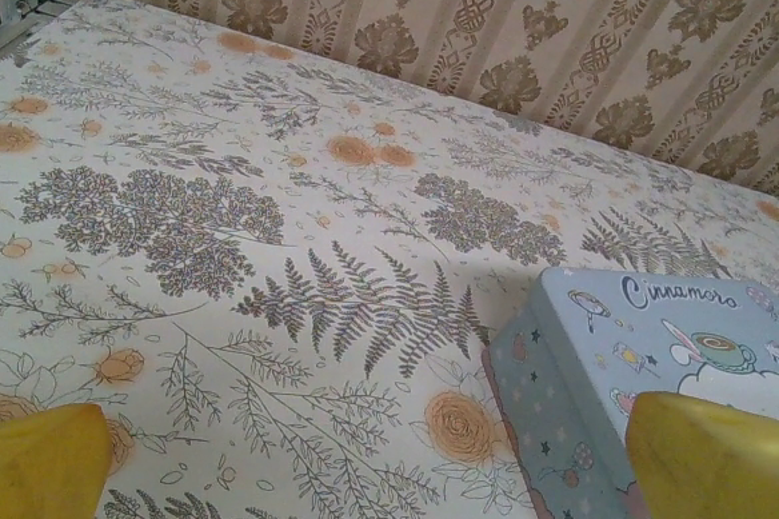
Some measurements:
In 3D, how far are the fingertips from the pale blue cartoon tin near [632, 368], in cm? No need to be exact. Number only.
19
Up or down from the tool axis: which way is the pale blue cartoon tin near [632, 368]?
down
